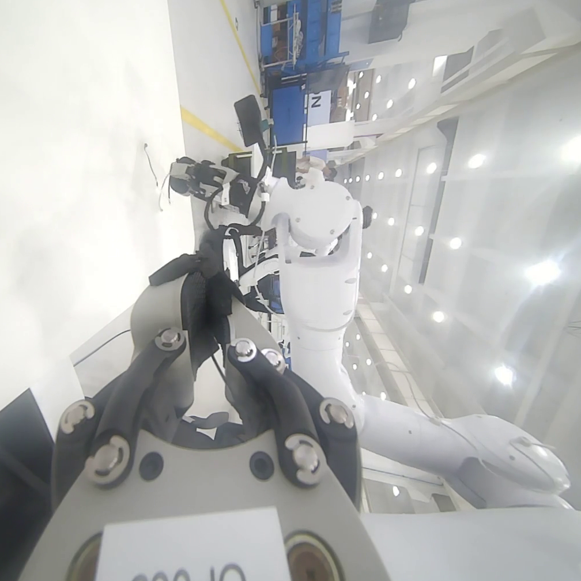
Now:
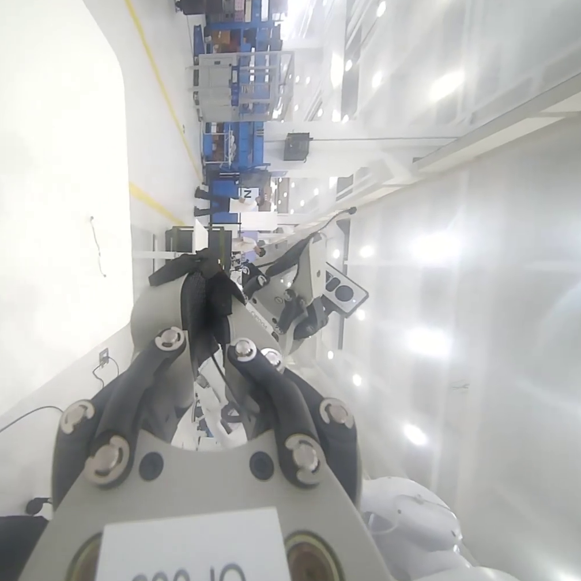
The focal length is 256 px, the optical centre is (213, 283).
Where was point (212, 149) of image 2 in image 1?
[272, 46]
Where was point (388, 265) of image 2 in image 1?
[508, 177]
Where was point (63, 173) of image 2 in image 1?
[110, 97]
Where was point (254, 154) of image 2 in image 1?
[327, 42]
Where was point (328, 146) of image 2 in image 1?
[439, 7]
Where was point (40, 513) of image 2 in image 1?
hidden
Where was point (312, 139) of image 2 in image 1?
[414, 0]
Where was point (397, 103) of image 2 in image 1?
out of view
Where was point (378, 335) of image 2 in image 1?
[475, 266]
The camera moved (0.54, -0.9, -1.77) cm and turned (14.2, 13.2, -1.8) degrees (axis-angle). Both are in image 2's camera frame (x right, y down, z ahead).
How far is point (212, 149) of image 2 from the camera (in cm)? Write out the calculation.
Same point in image 1: (272, 46)
Lens distortion: small
With the camera's turn undone = (272, 46) rotated by (-14.2, -13.2, 1.8) degrees = (212, 148)
Shift in y = 148 - 149 = -1 px, too small to triangulate
Depth ~ 549.0 cm
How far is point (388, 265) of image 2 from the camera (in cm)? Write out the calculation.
Same point in image 1: (508, 177)
Lens distortion: small
With the camera's turn undone = (508, 177) rotated by (-14.2, -13.2, 1.8) degrees = (389, 265)
Shift in x = 389 - 388 = 1 px, too small to triangulate
Depth ~ 500.9 cm
